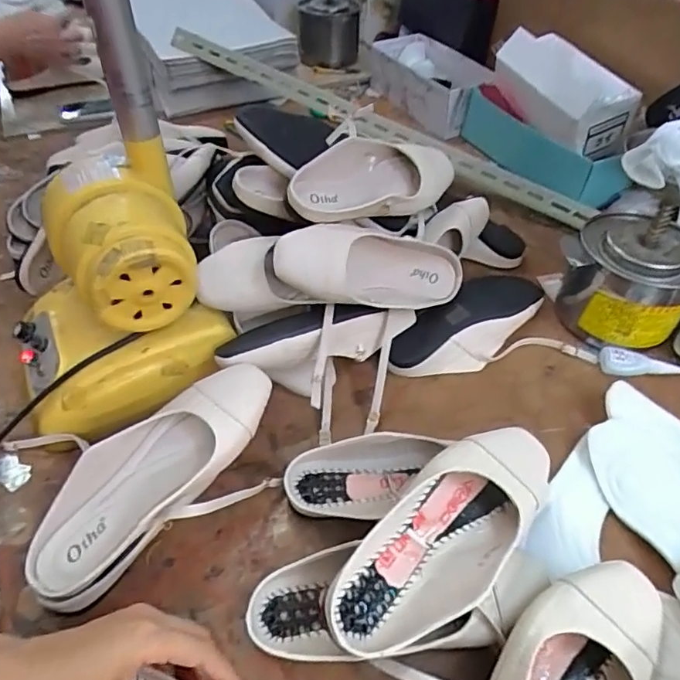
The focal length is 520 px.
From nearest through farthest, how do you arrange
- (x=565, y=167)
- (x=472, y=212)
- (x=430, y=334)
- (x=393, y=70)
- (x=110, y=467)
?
(x=110, y=467)
(x=430, y=334)
(x=472, y=212)
(x=565, y=167)
(x=393, y=70)

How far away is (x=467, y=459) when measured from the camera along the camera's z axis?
432mm

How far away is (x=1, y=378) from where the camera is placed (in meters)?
0.567

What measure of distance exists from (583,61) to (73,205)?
2.209ft

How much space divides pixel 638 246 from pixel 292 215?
1.244 ft

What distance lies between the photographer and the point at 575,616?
0.372 m

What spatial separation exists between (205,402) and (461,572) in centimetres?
24.9

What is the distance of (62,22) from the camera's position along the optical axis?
970 mm

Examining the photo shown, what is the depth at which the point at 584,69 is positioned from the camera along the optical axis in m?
0.702

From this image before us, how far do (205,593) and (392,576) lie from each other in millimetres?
157

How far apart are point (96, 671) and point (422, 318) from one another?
0.431m

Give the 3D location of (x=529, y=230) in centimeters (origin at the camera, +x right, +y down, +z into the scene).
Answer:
(28.8, -16.6, 78.5)

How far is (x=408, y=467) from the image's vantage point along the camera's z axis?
20.07 inches

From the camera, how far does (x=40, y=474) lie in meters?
0.507

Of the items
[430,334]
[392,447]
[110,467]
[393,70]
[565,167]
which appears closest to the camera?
[110,467]

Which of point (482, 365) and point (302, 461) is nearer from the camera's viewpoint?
point (302, 461)

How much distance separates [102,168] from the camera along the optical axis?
499 mm

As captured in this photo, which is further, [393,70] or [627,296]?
[393,70]

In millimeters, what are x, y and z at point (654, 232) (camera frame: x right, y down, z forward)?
(340, -116, 560)

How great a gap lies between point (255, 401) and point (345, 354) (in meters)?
0.119

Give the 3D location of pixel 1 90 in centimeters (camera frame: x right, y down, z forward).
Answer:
(-67.5, -49.7, 102.7)

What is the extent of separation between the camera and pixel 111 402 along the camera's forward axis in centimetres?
50.9

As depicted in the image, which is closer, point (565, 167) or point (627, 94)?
point (627, 94)
